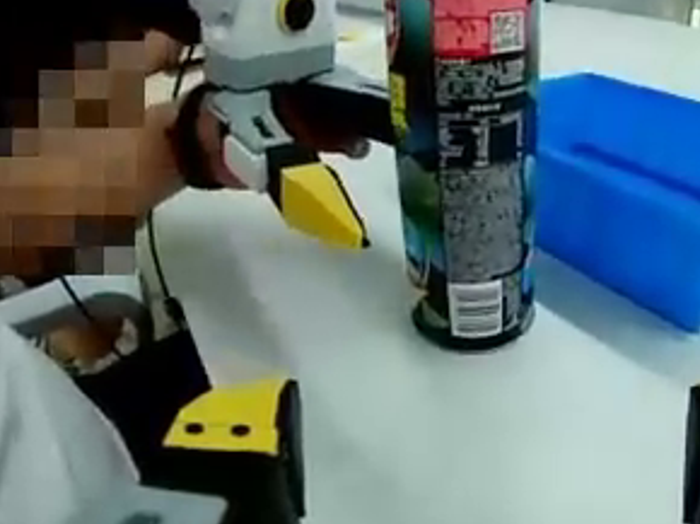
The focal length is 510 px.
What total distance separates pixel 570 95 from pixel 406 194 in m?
0.26

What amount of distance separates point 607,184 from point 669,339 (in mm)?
92

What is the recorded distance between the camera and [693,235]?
0.20 meters

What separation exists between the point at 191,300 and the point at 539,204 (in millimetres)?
231

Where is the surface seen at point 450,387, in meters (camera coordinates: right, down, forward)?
(0.045, 0.062, 0.240)

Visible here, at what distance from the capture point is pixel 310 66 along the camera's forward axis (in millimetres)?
287

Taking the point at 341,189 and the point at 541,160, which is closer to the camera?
the point at 341,189

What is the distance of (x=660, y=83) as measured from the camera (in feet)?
1.88

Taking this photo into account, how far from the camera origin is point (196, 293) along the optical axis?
13.03 inches

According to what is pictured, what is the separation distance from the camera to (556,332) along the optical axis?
255 millimetres

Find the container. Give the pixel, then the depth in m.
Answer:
(464,119), 0.183 m

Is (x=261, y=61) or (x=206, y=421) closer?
(x=206, y=421)

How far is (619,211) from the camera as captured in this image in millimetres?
237

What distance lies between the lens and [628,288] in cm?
25.7

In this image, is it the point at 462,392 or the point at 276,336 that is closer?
the point at 462,392

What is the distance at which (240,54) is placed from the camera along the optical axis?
263 mm

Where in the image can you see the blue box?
(667, 187)

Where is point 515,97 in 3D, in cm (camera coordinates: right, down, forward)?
(6.2, -6.2, 18.0)

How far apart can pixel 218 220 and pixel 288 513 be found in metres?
0.34
